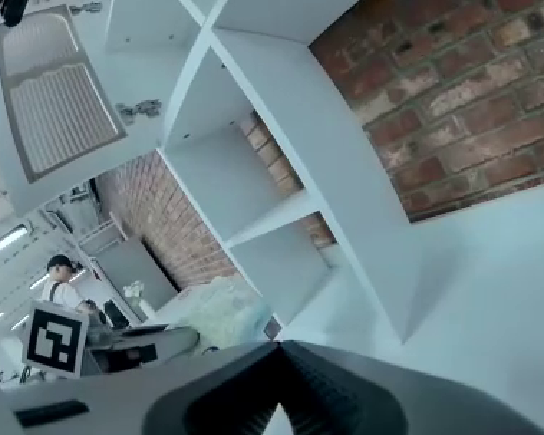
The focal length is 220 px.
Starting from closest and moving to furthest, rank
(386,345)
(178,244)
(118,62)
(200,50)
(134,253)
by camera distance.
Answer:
(200,50)
(386,345)
(118,62)
(178,244)
(134,253)

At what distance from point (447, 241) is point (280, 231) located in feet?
1.25

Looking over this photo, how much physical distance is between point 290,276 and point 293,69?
1.424 ft

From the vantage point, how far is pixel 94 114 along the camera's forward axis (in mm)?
363

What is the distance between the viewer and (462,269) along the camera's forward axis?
296 millimetres

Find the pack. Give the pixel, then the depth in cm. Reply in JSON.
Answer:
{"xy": [211, 303], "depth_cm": 25.7}

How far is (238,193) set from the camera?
505 mm

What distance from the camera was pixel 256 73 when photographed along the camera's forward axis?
0.775ft

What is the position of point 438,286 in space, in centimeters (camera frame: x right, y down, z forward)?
(29.0, 11.6, 30.6)

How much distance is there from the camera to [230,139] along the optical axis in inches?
21.14

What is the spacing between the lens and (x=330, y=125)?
0.30 metres

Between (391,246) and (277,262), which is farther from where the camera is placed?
(277,262)

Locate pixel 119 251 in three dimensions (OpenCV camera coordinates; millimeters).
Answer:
(-1581, 331, 1980)

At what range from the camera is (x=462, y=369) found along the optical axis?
17.0cm

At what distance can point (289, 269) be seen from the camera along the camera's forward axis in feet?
1.73

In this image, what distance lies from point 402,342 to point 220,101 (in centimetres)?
51.5

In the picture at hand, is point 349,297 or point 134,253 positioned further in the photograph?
point 134,253

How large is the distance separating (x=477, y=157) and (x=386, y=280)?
1.103ft
